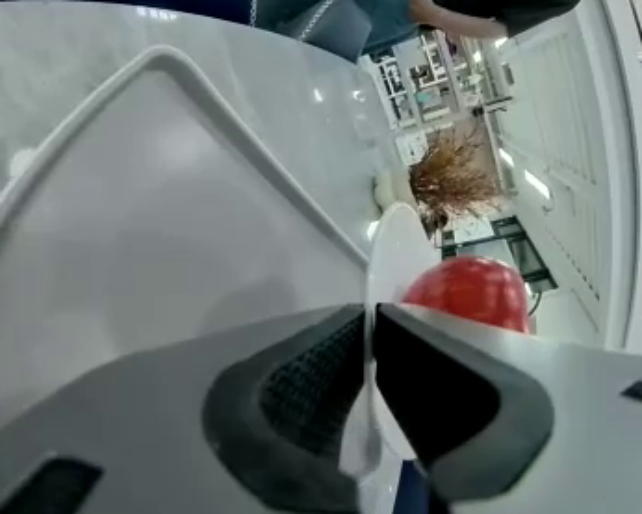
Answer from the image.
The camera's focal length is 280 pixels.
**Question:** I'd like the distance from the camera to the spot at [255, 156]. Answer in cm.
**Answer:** 22.0 cm.

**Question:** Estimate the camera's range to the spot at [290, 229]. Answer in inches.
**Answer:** 10.5 in.

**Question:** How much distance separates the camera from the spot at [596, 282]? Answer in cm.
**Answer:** 285.4 cm.

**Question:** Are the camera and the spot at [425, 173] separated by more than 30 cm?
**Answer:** Yep.

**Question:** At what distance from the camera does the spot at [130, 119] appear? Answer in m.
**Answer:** 0.136 m.

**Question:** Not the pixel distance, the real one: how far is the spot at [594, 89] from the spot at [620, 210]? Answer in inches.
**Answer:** 47.3 in.

